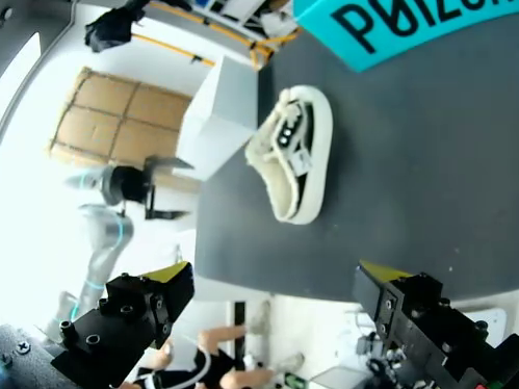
<question>Quick check: width of the shoe?</question>
<answer>approximately 14.2 cm</answer>
<question>How much distance lies between the white box seen at (217, 113) and the shoe seen at (295, 155), point to point?</question>
<answer>approximately 28.9 cm</answer>
